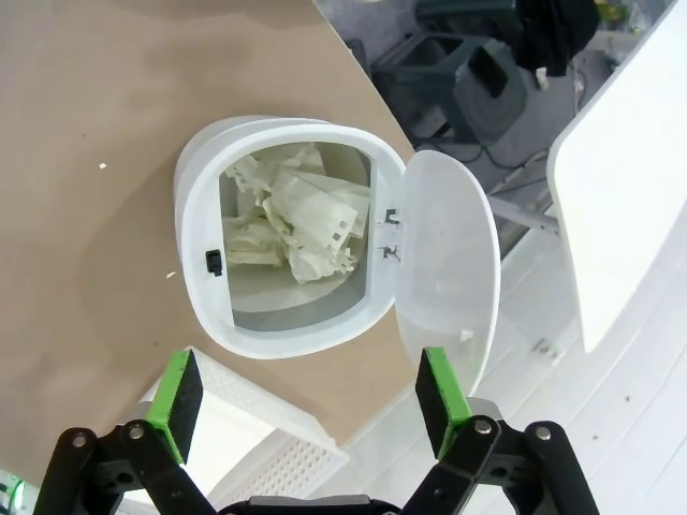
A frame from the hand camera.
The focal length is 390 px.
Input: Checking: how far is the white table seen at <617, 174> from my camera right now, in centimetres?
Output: 56.0
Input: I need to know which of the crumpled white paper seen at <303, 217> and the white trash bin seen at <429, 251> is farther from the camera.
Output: crumpled white paper
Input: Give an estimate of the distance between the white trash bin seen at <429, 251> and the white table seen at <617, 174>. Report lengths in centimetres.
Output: 60.9
